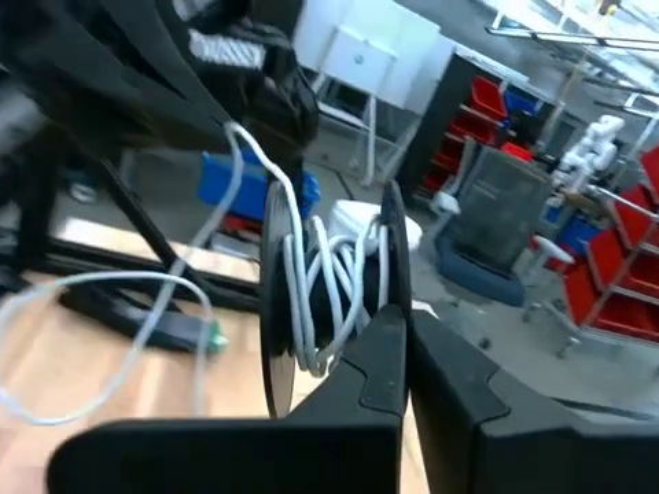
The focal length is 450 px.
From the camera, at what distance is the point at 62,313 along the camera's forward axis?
0.613m

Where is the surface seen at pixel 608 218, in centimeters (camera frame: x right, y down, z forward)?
(198.5, -20.0, 299.8)

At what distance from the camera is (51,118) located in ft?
0.631

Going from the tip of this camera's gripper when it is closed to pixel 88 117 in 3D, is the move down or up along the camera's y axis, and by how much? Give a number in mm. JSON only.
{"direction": "up", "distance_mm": 75}

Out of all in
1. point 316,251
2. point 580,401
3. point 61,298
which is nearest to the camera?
point 316,251

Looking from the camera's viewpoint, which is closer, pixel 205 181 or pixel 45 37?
pixel 45 37

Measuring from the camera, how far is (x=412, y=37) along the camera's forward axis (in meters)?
4.625

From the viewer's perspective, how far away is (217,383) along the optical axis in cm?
59.8

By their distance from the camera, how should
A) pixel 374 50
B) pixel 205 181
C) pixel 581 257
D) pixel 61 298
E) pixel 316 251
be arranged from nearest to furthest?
1. pixel 316 251
2. pixel 61 298
3. pixel 205 181
4. pixel 581 257
5. pixel 374 50

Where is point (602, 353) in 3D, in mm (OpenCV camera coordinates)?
(2093, 818, 3237)

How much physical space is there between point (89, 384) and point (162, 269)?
9.65 inches

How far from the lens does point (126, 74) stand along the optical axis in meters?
0.187

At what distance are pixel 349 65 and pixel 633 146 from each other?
2.805m

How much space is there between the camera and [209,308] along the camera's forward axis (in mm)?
723

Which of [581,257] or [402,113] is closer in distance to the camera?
[581,257]

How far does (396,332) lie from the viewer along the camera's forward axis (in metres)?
0.087

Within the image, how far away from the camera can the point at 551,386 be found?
100.25 inches

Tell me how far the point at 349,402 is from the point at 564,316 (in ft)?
11.443

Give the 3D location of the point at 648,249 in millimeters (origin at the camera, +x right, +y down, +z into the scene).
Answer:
(2043, 13, 2675)

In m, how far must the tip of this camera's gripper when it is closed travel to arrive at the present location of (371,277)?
0.018

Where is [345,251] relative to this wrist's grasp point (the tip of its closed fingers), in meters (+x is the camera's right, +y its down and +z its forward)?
(-0.015, -0.018, 0.015)

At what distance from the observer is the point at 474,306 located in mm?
3059

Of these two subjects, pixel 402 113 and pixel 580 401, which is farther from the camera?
pixel 402 113

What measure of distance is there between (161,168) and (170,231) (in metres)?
0.875

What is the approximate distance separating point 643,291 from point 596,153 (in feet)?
3.446

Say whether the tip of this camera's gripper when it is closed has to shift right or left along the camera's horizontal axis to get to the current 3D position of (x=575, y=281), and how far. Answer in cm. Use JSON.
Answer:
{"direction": "right", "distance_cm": 176.7}

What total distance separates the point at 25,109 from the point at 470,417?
21.6cm
